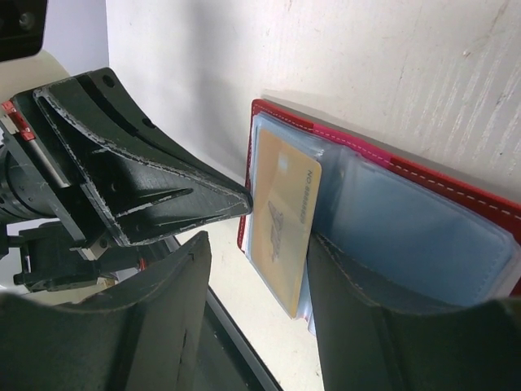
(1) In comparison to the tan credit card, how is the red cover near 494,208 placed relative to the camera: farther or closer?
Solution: Closer.
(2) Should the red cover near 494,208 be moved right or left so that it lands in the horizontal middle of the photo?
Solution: Left.
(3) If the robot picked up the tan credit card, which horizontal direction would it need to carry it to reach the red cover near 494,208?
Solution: Right.
